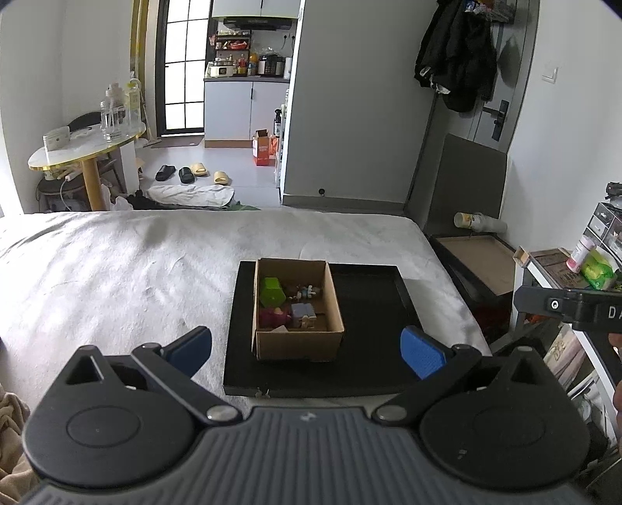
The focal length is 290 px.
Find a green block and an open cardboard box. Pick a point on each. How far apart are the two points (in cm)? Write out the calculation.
Green block: pixel (272, 291), depth ≈ 59.6 cm
Open cardboard box: pixel (297, 344), depth ≈ 48.1 cm
Difference across the image ≈ 9.5 cm
Depth difference = 59.6 - 48.1 = 11.5 cm
Distance = √(difference across the image² + depth difference²) = √(9.5² + 11.5²) = 14.9 cm
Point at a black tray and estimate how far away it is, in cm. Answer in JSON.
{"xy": [369, 307], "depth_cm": 66.8}
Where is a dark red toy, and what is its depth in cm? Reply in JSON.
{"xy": [272, 316], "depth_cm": 57.1}
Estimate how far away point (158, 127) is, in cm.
289.0
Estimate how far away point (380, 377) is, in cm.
51.8
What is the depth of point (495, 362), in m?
0.081
